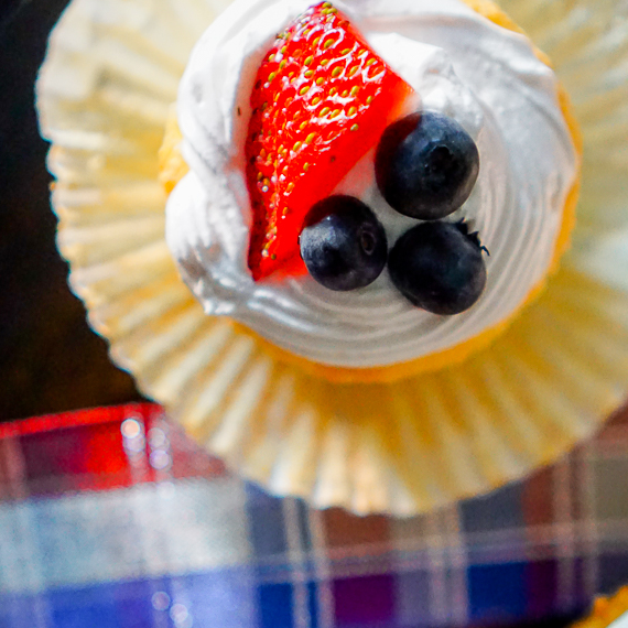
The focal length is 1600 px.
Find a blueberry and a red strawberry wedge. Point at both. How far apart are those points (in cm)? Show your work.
Blueberry: at (425, 165), depth ≈ 22.6 cm
Red strawberry wedge: at (311, 127), depth ≈ 22.9 cm
Offset across the image ≈ 1.7 cm
Depth offset = 22.9 − 22.6 = 0.3 cm
Distance = √(offset across the image² + depth offset²) = √(1.7² + 0.3²) = 1.7 cm
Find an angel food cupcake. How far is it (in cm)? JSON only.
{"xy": [366, 170], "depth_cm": 23.4}
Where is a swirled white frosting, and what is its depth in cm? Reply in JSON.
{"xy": [442, 83], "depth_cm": 23.5}
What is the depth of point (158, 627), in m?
0.31
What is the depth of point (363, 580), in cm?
31.0
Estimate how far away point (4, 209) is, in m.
0.30
